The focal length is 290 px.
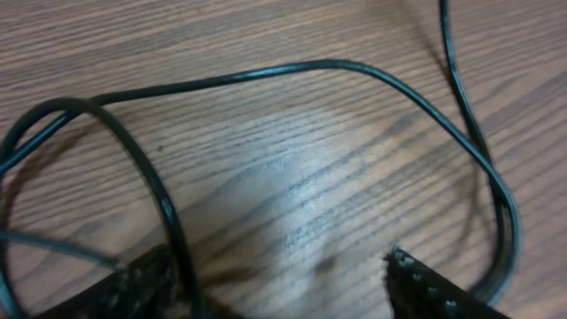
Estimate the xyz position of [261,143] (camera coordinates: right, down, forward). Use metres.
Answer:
(-0.012, -0.009, 0.158)

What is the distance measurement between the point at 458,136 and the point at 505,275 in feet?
0.262

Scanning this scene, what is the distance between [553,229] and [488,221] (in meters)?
0.040

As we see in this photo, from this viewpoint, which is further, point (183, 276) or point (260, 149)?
point (260, 149)

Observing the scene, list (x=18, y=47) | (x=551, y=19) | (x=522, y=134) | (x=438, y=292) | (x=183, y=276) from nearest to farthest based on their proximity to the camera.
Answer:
(x=438, y=292) → (x=183, y=276) → (x=18, y=47) → (x=522, y=134) → (x=551, y=19)

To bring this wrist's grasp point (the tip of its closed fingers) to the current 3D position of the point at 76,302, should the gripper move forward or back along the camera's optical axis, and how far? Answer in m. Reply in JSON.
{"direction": "back", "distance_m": 0.037}

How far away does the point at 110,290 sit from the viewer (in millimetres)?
63

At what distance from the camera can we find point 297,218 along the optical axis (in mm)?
151

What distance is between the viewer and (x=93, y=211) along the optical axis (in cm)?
14.2

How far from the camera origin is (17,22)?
0.521ft

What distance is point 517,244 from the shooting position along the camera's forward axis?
6.30 inches

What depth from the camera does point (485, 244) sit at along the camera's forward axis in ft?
0.521

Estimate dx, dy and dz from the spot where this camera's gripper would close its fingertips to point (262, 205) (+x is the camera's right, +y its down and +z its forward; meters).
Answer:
(-0.010, -0.010, 0.056)

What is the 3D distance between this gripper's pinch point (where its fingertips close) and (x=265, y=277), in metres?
0.055

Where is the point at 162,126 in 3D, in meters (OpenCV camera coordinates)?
(-0.066, -0.018, 0.155)

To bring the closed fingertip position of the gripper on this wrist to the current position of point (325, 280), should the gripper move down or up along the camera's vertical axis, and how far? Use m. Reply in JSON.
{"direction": "down", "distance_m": 0.028}

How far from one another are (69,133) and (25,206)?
4.0cm

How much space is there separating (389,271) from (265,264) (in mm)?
69

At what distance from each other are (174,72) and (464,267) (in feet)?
0.632

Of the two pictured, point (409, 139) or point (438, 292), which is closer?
point (438, 292)

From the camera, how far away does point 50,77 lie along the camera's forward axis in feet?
0.506

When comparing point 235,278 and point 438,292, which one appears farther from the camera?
point 235,278

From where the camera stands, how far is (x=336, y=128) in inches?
6.47

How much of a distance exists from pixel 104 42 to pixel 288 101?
10.9 cm

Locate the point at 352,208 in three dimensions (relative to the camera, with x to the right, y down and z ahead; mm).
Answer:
(37, 26, 155)

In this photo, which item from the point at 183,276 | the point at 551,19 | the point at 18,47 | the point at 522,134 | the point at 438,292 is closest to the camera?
the point at 438,292

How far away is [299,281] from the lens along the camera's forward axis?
14.5cm
